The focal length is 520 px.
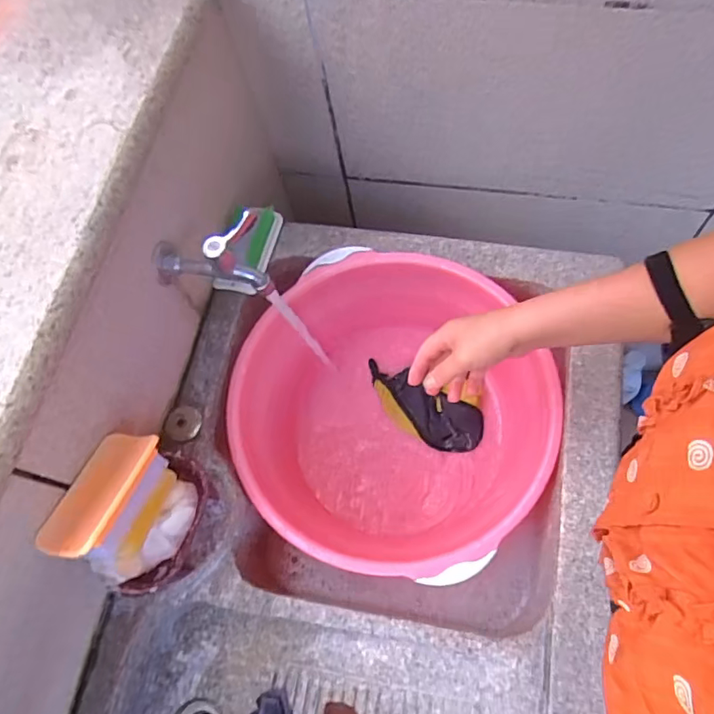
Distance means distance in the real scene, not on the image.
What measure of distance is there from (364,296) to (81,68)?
419 mm

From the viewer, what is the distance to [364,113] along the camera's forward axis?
830 mm

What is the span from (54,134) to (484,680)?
725 mm

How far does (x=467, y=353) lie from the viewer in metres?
0.533

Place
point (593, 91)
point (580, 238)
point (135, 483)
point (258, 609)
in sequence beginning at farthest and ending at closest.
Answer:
point (580, 238), point (593, 91), point (258, 609), point (135, 483)

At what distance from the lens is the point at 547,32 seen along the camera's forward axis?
0.666 metres

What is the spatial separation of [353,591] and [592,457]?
373 millimetres

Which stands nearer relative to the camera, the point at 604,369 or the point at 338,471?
the point at 604,369

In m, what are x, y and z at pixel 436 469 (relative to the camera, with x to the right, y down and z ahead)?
(0.132, 0.183, 0.807)

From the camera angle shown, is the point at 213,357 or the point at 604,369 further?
the point at 213,357

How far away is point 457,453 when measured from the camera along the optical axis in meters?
0.808

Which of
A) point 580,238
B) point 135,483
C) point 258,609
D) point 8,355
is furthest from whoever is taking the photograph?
point 580,238

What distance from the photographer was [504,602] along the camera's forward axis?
2.236 feet

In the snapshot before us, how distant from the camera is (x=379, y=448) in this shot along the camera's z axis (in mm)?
834

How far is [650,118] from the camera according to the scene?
28.99 inches

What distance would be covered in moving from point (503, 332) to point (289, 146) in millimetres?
570

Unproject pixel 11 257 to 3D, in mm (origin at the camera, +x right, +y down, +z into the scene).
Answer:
(-304, -84, 514)

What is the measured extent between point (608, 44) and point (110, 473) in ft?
2.501

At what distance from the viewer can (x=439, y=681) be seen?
549 mm

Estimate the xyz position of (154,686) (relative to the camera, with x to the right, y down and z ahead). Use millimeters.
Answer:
(-243, 406, 633)

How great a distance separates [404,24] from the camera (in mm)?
701

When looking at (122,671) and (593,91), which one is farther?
(593,91)

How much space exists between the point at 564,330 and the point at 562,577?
27.7 cm
